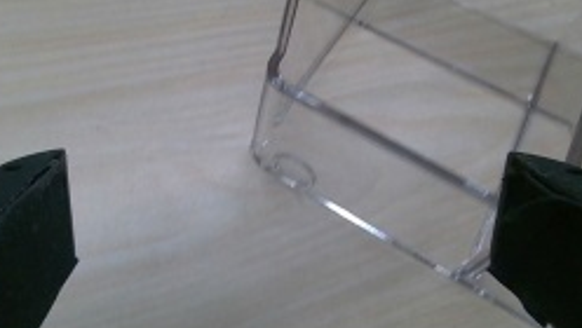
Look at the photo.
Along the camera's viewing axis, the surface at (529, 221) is 8.9 cm out.
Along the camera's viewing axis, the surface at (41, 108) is 16.3 cm out.
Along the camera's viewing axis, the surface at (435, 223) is 16.9 cm out.
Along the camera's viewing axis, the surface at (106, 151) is 16.0 cm out.
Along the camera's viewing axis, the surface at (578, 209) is 8.0 cm out.
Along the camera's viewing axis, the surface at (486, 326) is 15.3 cm out.
